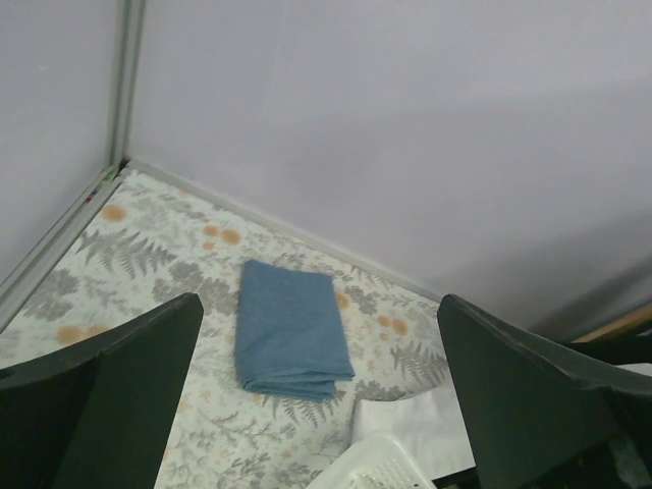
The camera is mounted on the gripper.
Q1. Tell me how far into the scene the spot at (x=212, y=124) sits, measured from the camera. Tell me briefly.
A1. The spot at (x=212, y=124) sits about 73 centimetres away.

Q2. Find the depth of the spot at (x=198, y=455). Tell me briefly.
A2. Looks like 55 centimetres.

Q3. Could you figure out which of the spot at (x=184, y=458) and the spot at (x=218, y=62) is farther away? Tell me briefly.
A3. The spot at (x=218, y=62) is more distant.

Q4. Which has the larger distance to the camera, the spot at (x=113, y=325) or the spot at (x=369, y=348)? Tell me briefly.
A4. The spot at (x=369, y=348) lies farther out.

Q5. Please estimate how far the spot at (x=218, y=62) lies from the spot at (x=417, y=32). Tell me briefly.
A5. Around 32 centimetres, point to point.

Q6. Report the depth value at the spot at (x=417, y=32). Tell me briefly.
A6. It's roughly 57 centimetres from the lens.

